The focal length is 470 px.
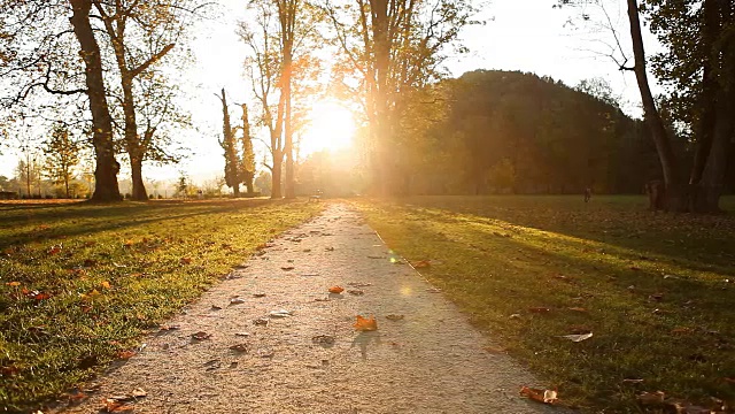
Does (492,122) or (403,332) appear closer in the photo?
(403,332)

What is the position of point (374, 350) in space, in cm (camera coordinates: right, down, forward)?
(6, 111, 368)

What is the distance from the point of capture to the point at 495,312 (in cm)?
474

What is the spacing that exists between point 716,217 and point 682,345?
52.9ft

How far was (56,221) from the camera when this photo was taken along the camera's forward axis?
12367 mm

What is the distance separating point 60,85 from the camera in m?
12.6

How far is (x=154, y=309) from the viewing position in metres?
4.63

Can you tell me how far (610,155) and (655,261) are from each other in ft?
226

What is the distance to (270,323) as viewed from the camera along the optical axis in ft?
14.2

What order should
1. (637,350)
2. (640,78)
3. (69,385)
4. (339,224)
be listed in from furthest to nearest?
1. (640,78)
2. (339,224)
3. (637,350)
4. (69,385)

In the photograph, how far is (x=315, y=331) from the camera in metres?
4.12

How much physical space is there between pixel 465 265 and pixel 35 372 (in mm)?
5647

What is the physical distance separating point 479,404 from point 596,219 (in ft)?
56.6

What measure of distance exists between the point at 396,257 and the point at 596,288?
130 inches

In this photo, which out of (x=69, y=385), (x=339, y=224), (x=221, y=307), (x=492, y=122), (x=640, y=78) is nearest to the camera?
(x=69, y=385)

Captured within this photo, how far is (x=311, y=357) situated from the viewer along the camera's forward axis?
3.51 meters

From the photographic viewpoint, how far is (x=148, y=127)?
20.6m

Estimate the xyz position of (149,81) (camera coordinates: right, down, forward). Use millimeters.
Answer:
(-6186, -3574, 13430)

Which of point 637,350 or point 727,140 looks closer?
point 637,350

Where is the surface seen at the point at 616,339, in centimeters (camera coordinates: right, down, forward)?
(205, 109, 389)

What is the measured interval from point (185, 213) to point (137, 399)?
1643 centimetres

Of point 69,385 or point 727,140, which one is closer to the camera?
point 69,385

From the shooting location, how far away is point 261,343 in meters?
3.80
